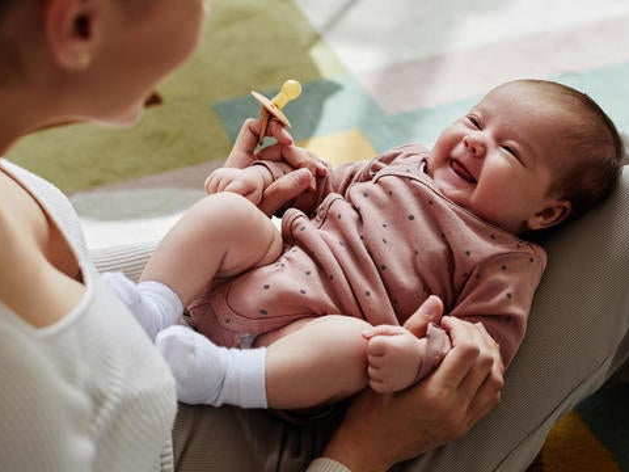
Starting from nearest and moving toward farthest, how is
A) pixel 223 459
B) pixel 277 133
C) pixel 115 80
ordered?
pixel 115 80 → pixel 223 459 → pixel 277 133

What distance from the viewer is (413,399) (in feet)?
2.68

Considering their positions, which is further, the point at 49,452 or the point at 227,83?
the point at 227,83

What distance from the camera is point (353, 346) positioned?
2.69ft

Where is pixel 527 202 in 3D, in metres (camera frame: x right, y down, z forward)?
(0.27, -0.04, 0.98)

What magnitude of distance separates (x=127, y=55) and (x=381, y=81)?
144 cm

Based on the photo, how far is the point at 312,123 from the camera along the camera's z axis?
5.68 ft

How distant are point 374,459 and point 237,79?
4.07 feet

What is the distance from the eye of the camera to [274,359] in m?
0.82

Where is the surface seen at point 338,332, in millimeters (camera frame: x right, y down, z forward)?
(26, 103, 830)

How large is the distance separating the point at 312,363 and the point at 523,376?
0.79 feet

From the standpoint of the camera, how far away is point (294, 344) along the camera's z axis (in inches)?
32.8

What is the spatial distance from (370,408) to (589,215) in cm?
35

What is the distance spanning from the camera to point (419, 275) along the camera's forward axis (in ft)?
3.12

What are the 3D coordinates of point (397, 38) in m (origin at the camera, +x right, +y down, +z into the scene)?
(0.21, -0.50, 1.98)

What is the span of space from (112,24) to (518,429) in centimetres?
64

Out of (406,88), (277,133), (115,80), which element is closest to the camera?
(115,80)

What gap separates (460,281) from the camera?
95 centimetres

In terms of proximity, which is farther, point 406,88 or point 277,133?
point 406,88

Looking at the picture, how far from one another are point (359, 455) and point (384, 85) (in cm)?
120

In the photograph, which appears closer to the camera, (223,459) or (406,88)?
(223,459)

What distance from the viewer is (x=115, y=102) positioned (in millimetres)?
483

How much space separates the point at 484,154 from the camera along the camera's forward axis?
1005mm
